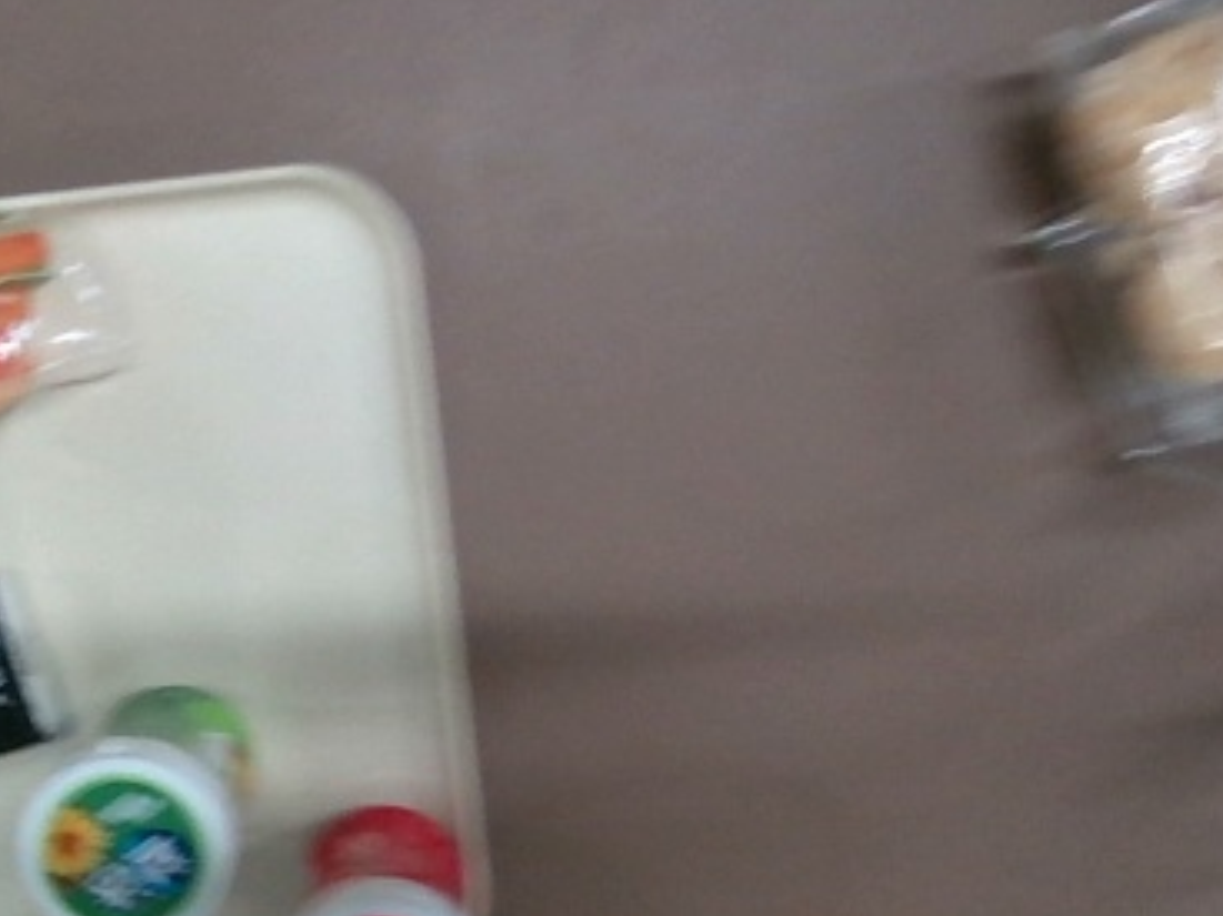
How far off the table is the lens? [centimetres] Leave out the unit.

41.2

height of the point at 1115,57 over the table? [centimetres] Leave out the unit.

4.0

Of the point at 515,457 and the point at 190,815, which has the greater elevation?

point at 190,815

